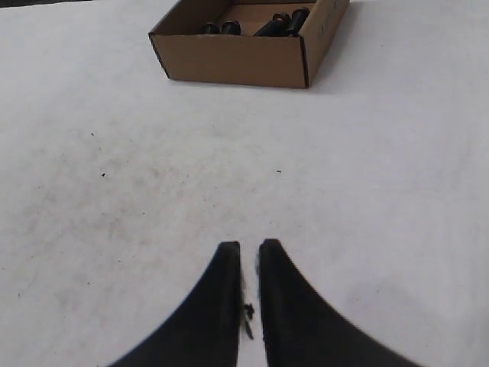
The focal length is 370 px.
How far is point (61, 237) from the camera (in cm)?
27.2
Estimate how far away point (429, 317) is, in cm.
18.5
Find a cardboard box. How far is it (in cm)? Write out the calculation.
Pixel: (228, 60)
Edges: (151, 44), (329, 44)
Apparent size = 329 - 151 = 178 px
Physical size ≈ 16.6 cm
Distance from the camera = focal length * physical size / apparent size = 370 * 16.6 / 178 = 34.5 cm
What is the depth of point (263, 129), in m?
0.305
